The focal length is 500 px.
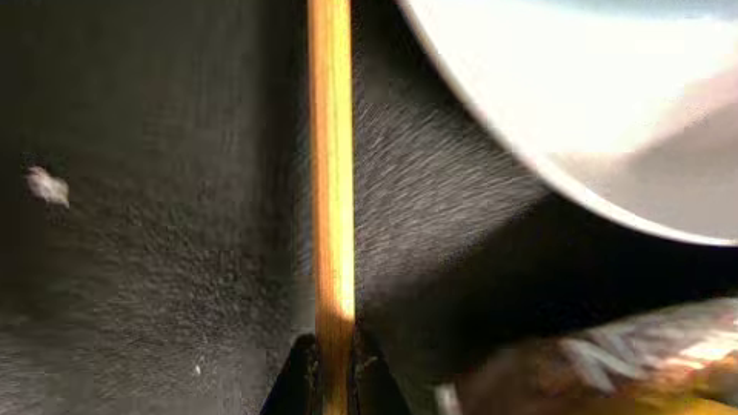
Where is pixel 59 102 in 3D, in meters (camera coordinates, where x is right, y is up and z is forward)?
(-0.059, 0.020, 0.091)

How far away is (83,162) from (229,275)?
0.121ft

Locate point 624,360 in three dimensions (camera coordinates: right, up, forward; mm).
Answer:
(46, -28, 94)

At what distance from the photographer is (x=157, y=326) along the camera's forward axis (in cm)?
10.4

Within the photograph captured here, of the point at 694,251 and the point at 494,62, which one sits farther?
the point at 694,251

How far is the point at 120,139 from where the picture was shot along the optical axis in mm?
95

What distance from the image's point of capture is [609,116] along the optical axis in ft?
0.369

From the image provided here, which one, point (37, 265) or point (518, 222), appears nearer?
point (37, 265)

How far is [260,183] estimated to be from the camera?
10.3 cm

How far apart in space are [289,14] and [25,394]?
0.095 meters

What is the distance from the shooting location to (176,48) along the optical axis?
0.094 metres

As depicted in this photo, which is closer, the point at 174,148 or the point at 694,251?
the point at 174,148

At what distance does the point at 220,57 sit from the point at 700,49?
0.107 meters

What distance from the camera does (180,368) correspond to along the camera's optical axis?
4.19 inches

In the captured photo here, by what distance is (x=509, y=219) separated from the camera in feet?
0.387

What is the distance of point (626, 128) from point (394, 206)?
5.5 cm

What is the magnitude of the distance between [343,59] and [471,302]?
6.4cm

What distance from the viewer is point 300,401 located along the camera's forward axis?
0.069 m

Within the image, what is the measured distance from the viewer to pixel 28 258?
0.311 ft

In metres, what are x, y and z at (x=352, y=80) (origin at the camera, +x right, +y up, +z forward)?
(-0.003, 0.026, 0.102)
